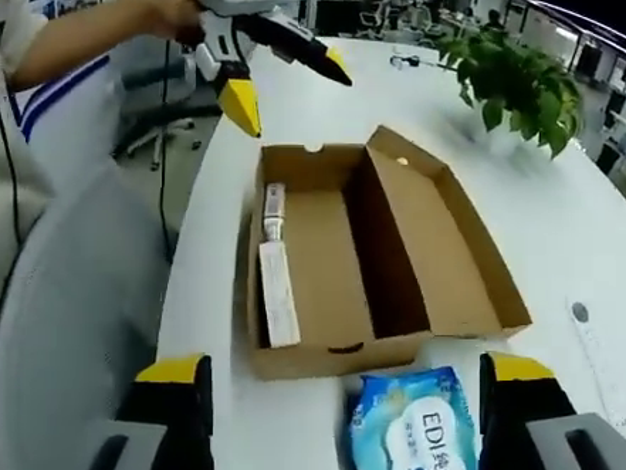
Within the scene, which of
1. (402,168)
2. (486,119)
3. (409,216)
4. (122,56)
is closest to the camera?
(409,216)

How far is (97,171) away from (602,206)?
3.404ft

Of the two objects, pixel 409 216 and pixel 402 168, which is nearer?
pixel 409 216

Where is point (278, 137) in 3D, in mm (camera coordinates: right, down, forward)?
(-73, -202, 597)

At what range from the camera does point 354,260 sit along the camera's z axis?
0.387 meters

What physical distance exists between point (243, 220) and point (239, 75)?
265 mm

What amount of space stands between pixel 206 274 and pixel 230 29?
0.285 meters

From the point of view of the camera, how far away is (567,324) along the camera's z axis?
308mm

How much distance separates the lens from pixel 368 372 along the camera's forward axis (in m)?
0.286

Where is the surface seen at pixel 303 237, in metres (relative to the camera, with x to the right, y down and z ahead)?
(-0.014, 0.004, 0.410)

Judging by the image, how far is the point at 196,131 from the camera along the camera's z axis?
2.086 meters

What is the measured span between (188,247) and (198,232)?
0.031 metres

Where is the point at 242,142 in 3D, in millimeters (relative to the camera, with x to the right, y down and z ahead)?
(-148, -187, 581)

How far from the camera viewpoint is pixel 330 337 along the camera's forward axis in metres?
0.314

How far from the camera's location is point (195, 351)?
298 mm

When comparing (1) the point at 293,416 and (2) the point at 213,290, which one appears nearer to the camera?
(1) the point at 293,416

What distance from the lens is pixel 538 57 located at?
38.9 cm

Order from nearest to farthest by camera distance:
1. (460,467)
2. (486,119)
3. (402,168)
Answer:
1. (460,467)
2. (402,168)
3. (486,119)

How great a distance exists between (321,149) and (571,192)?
0.634 meters

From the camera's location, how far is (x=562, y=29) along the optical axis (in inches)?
120.02

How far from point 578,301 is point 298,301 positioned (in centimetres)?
44.0

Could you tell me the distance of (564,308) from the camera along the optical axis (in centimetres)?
32.6

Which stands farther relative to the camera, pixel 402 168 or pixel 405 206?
pixel 402 168
